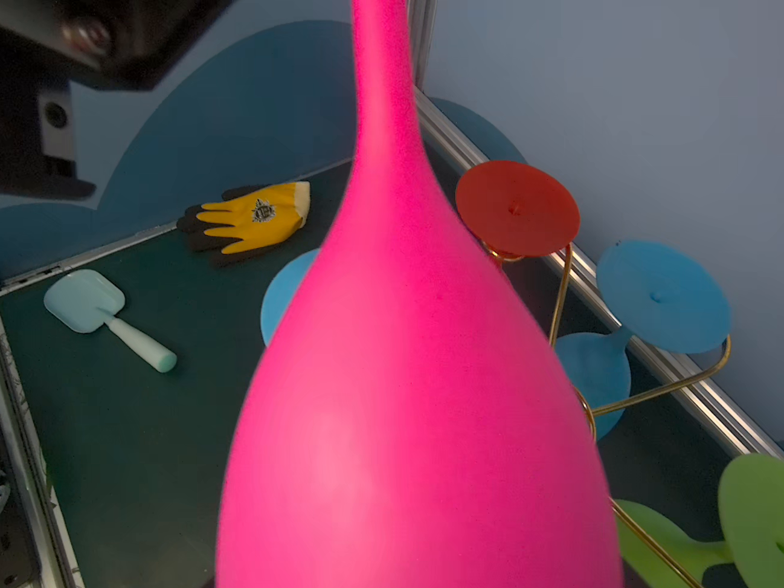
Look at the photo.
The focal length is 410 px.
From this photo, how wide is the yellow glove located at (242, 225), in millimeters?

95 mm

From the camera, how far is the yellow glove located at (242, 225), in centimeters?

61.4 cm

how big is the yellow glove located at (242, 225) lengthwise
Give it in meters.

0.181 m

